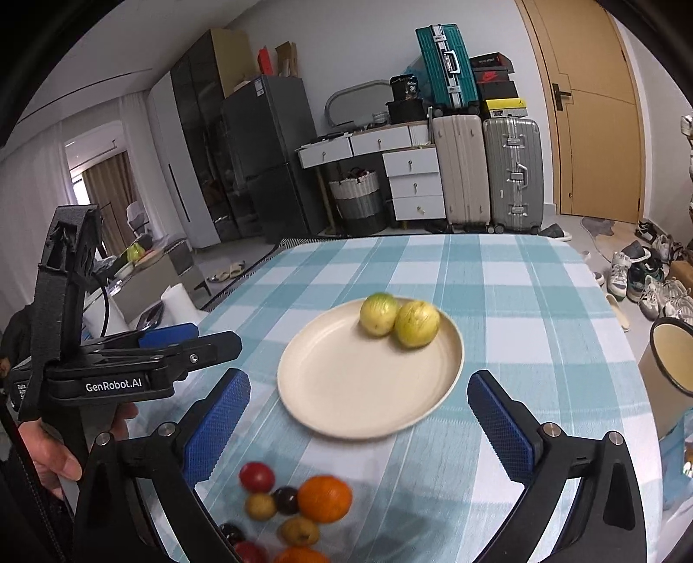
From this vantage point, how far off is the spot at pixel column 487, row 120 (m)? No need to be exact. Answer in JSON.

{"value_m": 1.1}

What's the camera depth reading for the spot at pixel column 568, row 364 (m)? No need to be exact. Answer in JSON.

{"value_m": 0.2}

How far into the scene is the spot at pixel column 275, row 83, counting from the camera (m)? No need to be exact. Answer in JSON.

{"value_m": 1.4}

